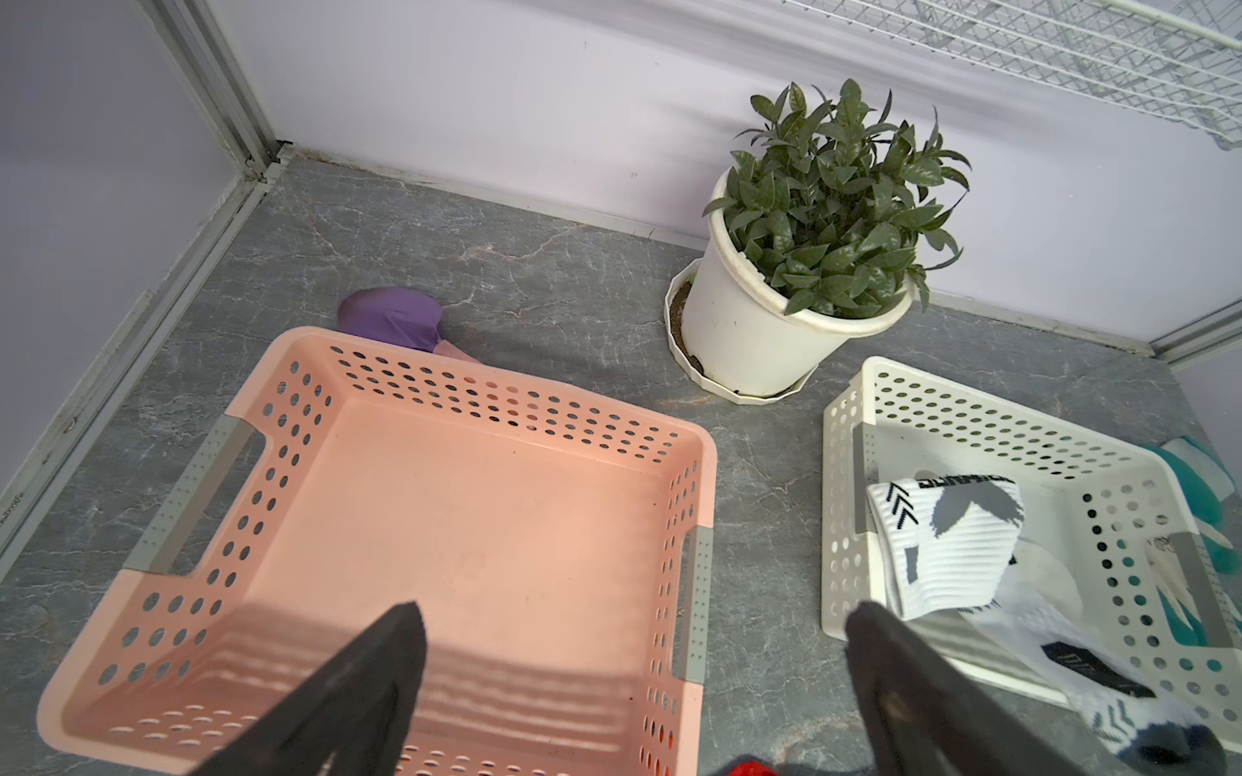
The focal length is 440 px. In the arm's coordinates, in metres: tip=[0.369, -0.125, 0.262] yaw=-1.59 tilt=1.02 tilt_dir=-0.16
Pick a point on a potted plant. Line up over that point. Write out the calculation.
Potted plant: pixel (812, 273)
Going straight down, the gripper lands at: (550, 647)
Error right in the picture: about 0.149 m
Error up in the picture: about 0.206 m
Picture right, in the arm's axes = (cos(yaw), sin(yaw)) = (cos(-1.59), sin(-1.59)) = (-0.019, -1.000)
Picture up, in the arm's axes = (-sin(yaw), cos(yaw)) = (1.000, -0.019)
Move = error right * picture right + error up * picture up = 0.149 * (-0.019, -1.000) + 0.206 * (1.000, -0.019) = (0.203, -0.153) m
New position = tip + move = (0.369, -0.125) + (0.203, -0.153) = (0.572, -0.278) m
Length of the move = sqrt(0.203^2 + (-0.153)^2) = 0.254 m
Already lined up (within 0.02 m)? 0.254 >= 0.02, so no
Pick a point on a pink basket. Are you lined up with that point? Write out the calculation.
Pink basket: pixel (489, 494)
Going straight down, the gripper lands at: (550, 647)
Error right in the picture: about -0.055 m
Error up in the picture: about 0.097 m
Picture right, in the arm's axes = (cos(yaw), sin(yaw)) = (cos(-1.59), sin(-1.59)) = (-0.019, -1.000)
Picture up, in the arm's axes = (-sin(yaw), cos(yaw)) = (1.000, -0.019)
Move = error right * picture right + error up * picture up = -0.055 * (-0.019, -1.000) + 0.097 * (1.000, -0.019) = (0.098, 0.053) m
New position = tip + move = (0.369, -0.125) + (0.098, 0.053) = (0.467, -0.072) m
Length of the move = sqrt(0.098^2 + 0.053^2) = 0.111 m
Lined up (within 0.02 m)? 0.111 >= 0.02, so no
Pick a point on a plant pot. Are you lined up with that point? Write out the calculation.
Plant pot: pixel (757, 348)
Going straight down, the gripper lands at: (550, 647)
Error right in the picture: about 0.144 m
Error up in the picture: about 0.197 m
Picture right, in the arm's axes = (cos(yaw), sin(yaw)) = (cos(-1.59), sin(-1.59)) = (-0.019, -1.000)
Picture up, in the arm's axes = (-sin(yaw), cos(yaw)) = (1.000, -0.019)
Move = error right * picture right + error up * picture up = 0.144 * (-0.019, -1.000) + 0.197 * (1.000, -0.019) = (0.194, -0.148) m
New position = tip + move = (0.369, -0.125) + (0.194, -0.148) = (0.563, -0.273) m
Length of the move = sqrt(0.194^2 + (-0.148)^2) = 0.244 m
Lined up (within 0.02 m)? 0.244 >= 0.02, so no
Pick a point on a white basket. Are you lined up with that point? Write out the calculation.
White basket: pixel (907, 421)
Going straight down, the gripper lands at: (550, 647)
Error right in the picture: about 0.339 m
Error up in the picture: about 0.185 m
Picture right, in the arm's axes = (cos(yaw), sin(yaw)) = (cos(-1.59), sin(-1.59)) = (-0.019, -1.000)
Picture up, in the arm's axes = (-sin(yaw), cos(yaw)) = (1.000, -0.019)
Move = error right * picture right + error up * picture up = 0.339 * (-0.019, -1.000) + 0.185 * (1.000, -0.019) = (0.179, -0.343) m
New position = tip + move = (0.369, -0.125) + (0.179, -0.343) = (0.548, -0.468) m
Length of the move = sqrt(0.179^2 + (-0.343)^2) = 0.387 m
Lined up (within 0.02 m)? 0.387 >= 0.02, so no
